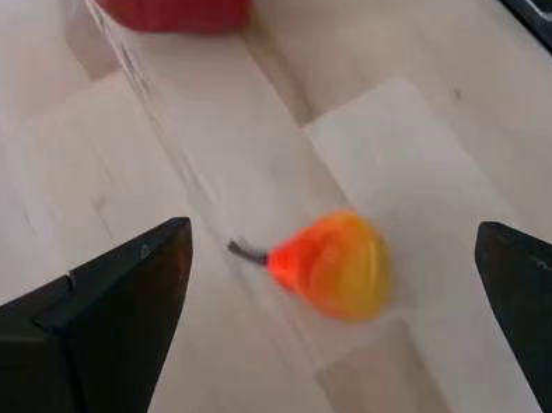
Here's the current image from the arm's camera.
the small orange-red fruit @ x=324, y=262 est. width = 0.027 m
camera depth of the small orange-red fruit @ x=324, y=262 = 0.121 m
